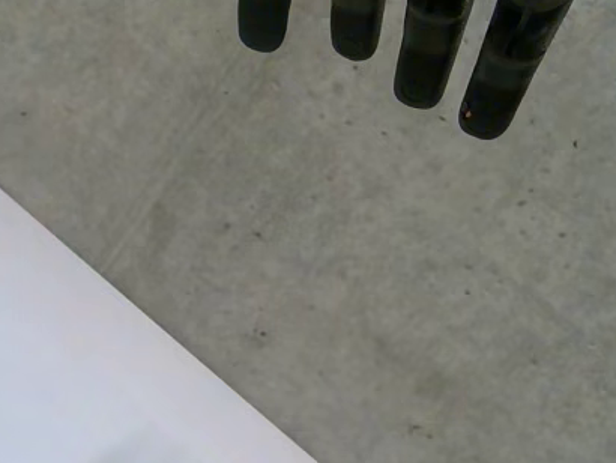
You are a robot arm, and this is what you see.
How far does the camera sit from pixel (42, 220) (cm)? It's 73.8 cm away.
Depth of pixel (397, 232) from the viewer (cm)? 66.4 cm from the camera.
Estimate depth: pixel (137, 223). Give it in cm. It's roughly 71.6 cm from the lens.
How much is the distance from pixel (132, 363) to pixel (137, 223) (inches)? roughly 7.1 in
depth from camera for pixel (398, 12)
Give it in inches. It's about 25.7 in away.
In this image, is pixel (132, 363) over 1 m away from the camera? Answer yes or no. no
